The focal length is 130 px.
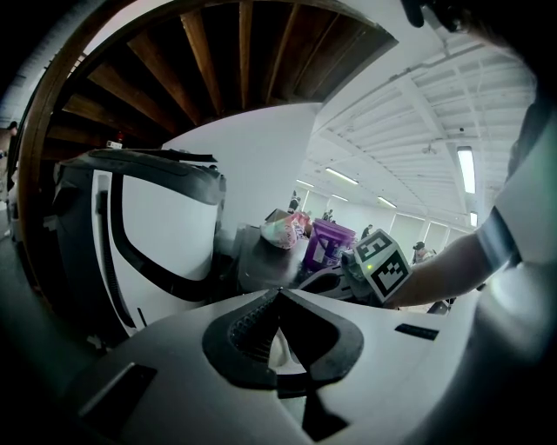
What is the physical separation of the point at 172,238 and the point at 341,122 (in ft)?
8.656

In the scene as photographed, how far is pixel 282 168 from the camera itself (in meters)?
1.583

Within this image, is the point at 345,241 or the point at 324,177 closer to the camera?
the point at 345,241

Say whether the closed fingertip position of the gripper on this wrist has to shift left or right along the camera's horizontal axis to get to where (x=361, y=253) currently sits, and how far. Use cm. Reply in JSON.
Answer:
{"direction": "right", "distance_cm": 12.8}

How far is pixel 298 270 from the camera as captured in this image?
1.333 feet

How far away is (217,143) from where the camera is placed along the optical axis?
1.294 m

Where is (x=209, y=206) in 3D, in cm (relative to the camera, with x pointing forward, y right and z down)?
(40.4, -22.3, -6.1)

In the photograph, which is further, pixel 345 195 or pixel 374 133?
pixel 345 195

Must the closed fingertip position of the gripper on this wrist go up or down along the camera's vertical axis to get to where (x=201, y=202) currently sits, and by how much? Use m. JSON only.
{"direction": "up", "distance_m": 0.122}

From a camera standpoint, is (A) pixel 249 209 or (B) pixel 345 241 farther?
(A) pixel 249 209

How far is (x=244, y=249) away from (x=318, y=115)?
2072mm

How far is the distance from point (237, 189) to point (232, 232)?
56.4 centimetres

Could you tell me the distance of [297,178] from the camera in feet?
5.504

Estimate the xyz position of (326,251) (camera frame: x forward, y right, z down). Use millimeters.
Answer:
(424, 167, 91)

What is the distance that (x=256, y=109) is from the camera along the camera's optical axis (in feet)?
4.073

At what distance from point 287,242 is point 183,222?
39.1 centimetres

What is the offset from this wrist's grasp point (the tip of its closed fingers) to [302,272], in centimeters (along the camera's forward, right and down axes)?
(29.0, 7.2, 9.8)

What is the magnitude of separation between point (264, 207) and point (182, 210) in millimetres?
1370

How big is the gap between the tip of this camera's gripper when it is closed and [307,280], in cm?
15.5

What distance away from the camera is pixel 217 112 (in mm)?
1081

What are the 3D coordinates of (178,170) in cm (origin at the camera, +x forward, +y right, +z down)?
(30.9, -28.0, -15.5)

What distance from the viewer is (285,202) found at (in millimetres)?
1737

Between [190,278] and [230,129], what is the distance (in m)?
1.584

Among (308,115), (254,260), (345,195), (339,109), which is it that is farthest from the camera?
(345,195)

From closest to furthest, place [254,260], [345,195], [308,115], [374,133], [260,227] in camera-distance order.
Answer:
1. [254,260]
2. [260,227]
3. [308,115]
4. [374,133]
5. [345,195]

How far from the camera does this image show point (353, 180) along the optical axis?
3.816 metres

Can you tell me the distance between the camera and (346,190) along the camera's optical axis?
4.666m
